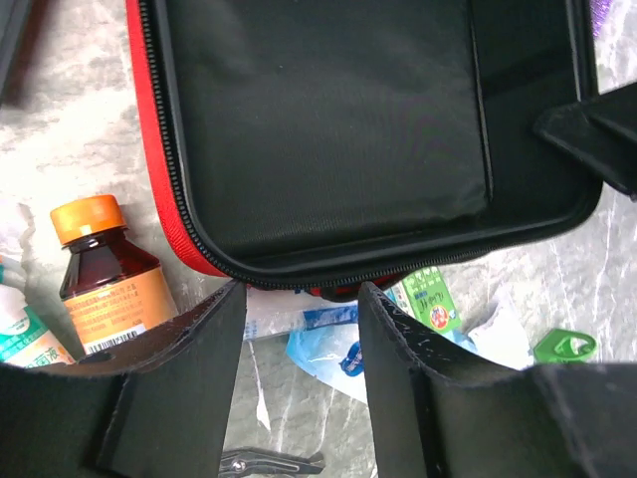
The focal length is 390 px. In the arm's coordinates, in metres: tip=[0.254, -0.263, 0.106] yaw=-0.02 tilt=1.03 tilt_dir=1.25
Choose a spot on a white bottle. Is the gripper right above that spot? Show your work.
White bottle: pixel (30, 346)
Where the gripper would land: (290, 286)
Gap right in the picture ≈ -0.097 m
Gap up in the picture ≈ -0.026 m
Picture right, in the arm's axes = (cos(yaw), sin(yaw)) = (cos(-0.02), sin(-0.02)) = (1.000, -0.020)
Picture up, in the arm's axes = (-sin(yaw), cos(yaw)) = (0.020, 1.000)
Move = gap right × picture right + gap up × picture up = -0.097 × (1.000, -0.020) + (-0.026) × (0.020, 1.000) = (-0.098, -0.024) m
New position = tip + move = (0.254, -0.263) + (-0.098, -0.024) = (0.156, -0.287) m
Distance to move = √((-0.098)² + (-0.024)²) = 0.101 m
Lined up (within 0.02 m)? 0.101 ≥ 0.02, so no
